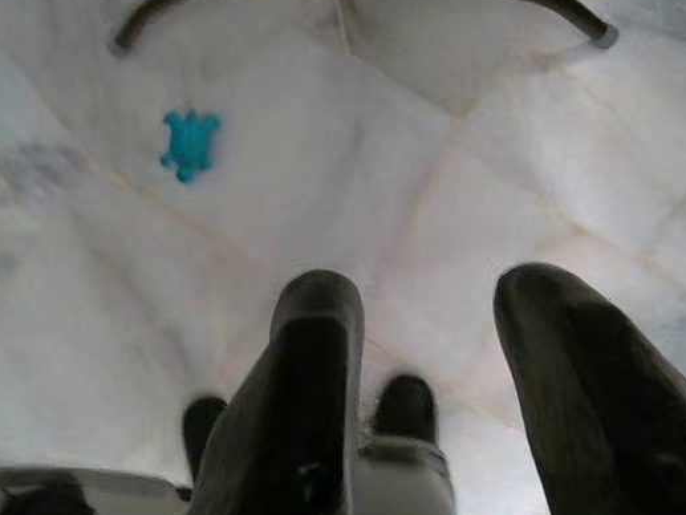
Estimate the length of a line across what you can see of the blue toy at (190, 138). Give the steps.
Real size ≈ 9.1 cm
Edge pixels: (187, 182), (192, 111)
Size in the image = sqrt((192 - 187)^2 + (182 - 111)^2) = 71 px
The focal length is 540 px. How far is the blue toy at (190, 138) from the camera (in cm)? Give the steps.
Depth = focal length * real size / size in the image = 540 * 9.1 / 71 = 69.2 cm
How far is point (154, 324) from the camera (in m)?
0.667
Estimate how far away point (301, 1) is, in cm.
69.0
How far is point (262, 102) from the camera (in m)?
0.680
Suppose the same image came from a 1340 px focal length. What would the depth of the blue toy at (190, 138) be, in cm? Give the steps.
Depth = focal length * real size / size in the image = 1340 * 9.1 / 71 = 171.7 cm
